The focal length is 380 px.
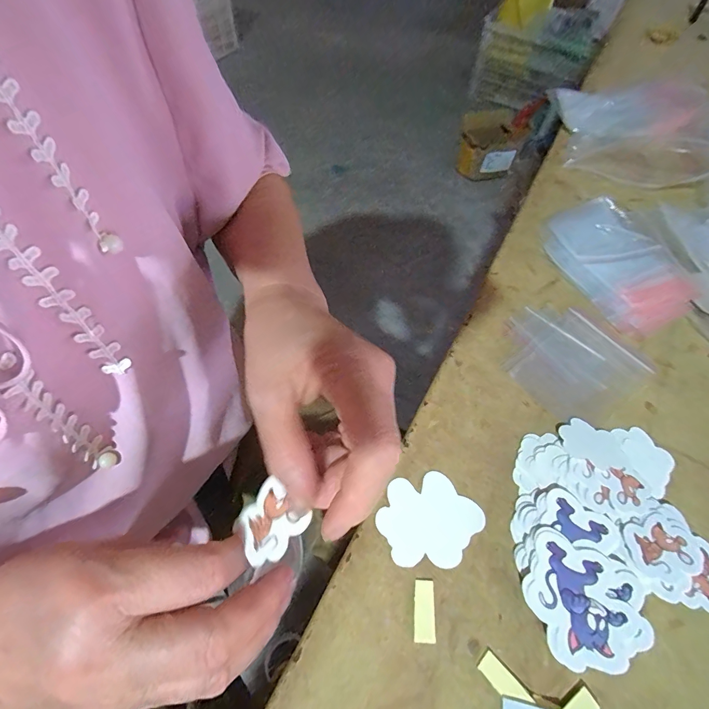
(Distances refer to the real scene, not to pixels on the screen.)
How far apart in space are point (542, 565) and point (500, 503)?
3.8cm

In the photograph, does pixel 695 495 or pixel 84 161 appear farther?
pixel 695 495

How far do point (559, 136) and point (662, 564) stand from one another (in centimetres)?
46.0

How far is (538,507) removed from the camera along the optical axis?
23.1 centimetres

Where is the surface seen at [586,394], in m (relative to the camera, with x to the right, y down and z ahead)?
(0.171, 0.029, 0.278)

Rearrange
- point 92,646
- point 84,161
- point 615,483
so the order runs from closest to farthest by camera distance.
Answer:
point 92,646 < point 84,161 < point 615,483

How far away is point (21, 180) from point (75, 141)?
1.27 inches

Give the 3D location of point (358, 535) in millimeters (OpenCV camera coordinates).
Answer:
(3, 108, 225)

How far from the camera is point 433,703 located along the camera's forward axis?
187 mm

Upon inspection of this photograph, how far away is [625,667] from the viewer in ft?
0.627

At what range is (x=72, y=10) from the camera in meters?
0.169

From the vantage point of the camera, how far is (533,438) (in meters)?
0.258

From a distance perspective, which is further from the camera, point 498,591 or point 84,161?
point 498,591

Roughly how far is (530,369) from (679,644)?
0.174 metres

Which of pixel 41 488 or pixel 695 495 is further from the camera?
pixel 695 495

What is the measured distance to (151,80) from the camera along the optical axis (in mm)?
215

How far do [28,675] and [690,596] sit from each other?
0.320 m

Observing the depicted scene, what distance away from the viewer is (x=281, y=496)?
0.622ft

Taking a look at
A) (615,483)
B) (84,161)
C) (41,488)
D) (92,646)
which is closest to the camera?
(92,646)

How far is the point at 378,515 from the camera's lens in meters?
0.230

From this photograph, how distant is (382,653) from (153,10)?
356 millimetres

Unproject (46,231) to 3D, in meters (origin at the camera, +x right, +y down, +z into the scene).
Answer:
(-0.141, -0.057, 0.173)

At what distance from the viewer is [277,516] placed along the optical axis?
18.6 cm
